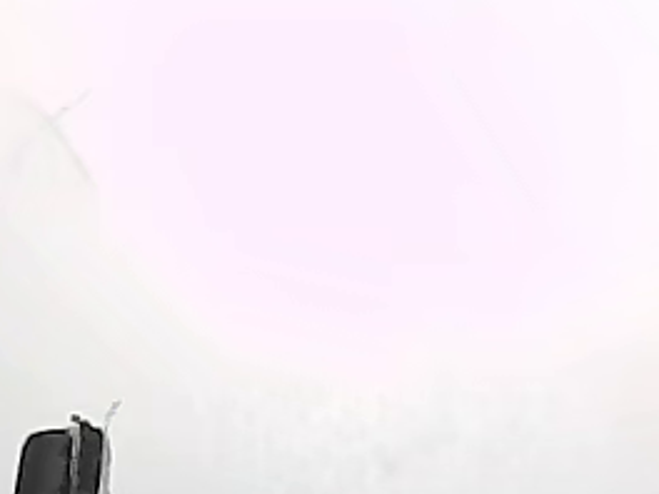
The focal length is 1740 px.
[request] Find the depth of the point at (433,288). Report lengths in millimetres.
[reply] 279
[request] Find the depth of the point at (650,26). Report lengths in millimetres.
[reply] 304
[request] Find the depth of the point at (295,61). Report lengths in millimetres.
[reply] 289
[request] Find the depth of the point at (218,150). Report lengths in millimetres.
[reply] 280
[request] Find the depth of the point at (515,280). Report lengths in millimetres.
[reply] 282
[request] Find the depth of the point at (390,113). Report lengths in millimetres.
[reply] 289
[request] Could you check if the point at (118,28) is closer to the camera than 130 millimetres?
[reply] No
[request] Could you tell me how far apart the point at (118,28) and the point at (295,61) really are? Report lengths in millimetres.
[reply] 30
